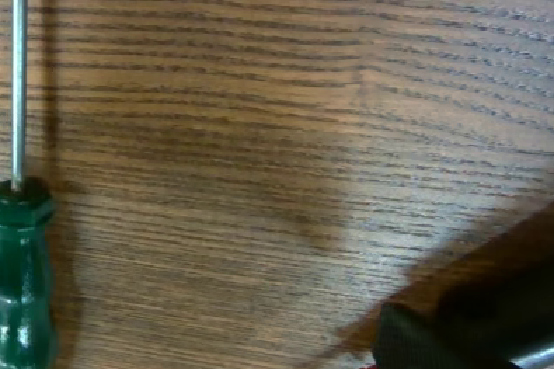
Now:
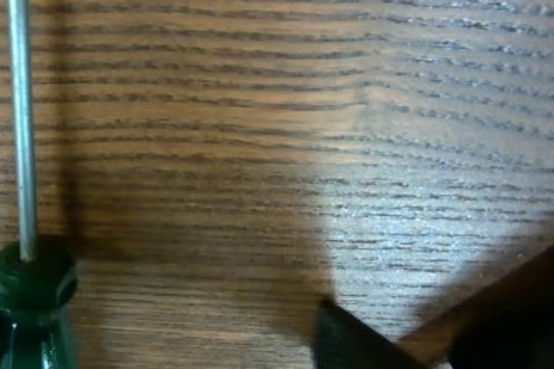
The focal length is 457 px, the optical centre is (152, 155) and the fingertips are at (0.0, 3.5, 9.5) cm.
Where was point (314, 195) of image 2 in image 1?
[318, 159]
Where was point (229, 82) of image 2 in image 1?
[250, 60]
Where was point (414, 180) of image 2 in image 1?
[402, 151]
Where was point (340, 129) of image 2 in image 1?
[340, 104]
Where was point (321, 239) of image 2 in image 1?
[322, 198]
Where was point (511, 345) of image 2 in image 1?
[483, 302]
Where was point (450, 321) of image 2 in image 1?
[436, 283]
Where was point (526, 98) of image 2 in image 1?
[498, 87]
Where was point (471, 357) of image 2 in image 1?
[450, 312]
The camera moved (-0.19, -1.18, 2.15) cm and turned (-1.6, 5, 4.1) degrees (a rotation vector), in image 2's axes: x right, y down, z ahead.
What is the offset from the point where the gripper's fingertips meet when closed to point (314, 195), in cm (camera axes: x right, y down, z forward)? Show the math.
Same point in image 1: (318, 159)
Lens distortion: small
Without the rotation = (318, 159) rotated by (1.6, -5, -4.1) degrees = (274, 136)
Shift in y = 136 - 195 = -59 px
Pixels from centre = 136 - 155 = -19 px
Depth = (focal length · move down - pixels from centre · move ahead) / shift = (457 · (-1.18) - (-19) · 2.15) / (-59) = (-539.26 - (-40.85)) / (-59) = -498.41 / (-59) = 8.4 cm
Right of the camera = (x - centre x) · depth / focal length = (314 - 152) · 8.4 / 457 = 3.0 cm
Down from the camera = (y - centre y) · depth / focal length = (195 - 155) · 8.4 / 457 = 0.7 cm
From the fingertips = (right, down, depth) - fingertips = (3.0, 0.7, 8.4) - (0.0, 3.5, 9.5) = (3.0, -2.8, -1.1) cm
Between the fingers? no
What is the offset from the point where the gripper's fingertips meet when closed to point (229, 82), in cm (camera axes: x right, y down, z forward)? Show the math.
Same point in image 1: (250, 60)
Lens distortion: small
Without the rotation = (250, 60) rotated by (1.6, -5, -4.1) degrees = (202, 43)
Shift in y = 43 - 82 = -39 px
Pixels from centre = 43 - 155 = -112 px
Depth = (focal length · move down - pixels from centre · move ahead) / shift = (457 · (-1.18) - (-112) · 2.15) / (-39) = (-539.26 - (-240.8)) / (-39) = -298.46 / (-39) = 7.7 cm
Right of the camera = (x - centre x) · depth / focal length = (229 - 152) · 7.7 / 457 = 1.3 cm
Down from the camera = (y - centre y) · depth / focal length = (82 - 155) · 7.7 / 457 = -1.2 cm
From the fingertips = (right, down, depth) - fingertips = (1.3, -1.2, 7.7) - (0.0, 3.5, 9.5) = (1.3, -4.7, -1.8) cm
Between the fingers? no
